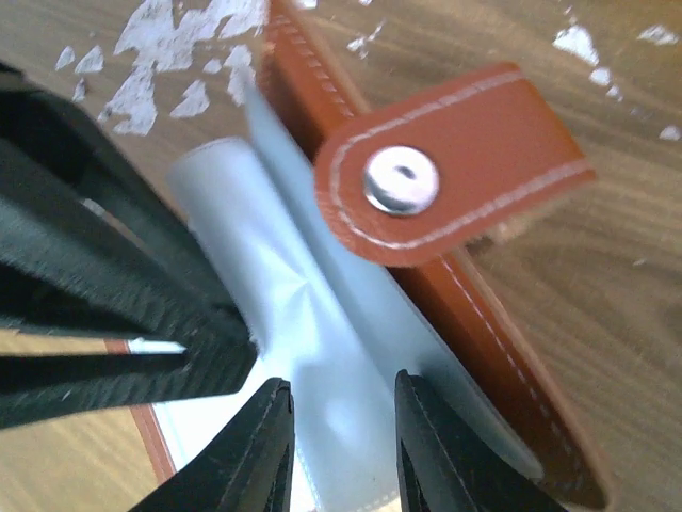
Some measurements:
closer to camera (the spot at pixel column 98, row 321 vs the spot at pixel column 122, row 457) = spot at pixel column 98, row 321
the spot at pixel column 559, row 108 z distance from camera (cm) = 11.7
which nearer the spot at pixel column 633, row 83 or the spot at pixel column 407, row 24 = spot at pixel column 633, row 83
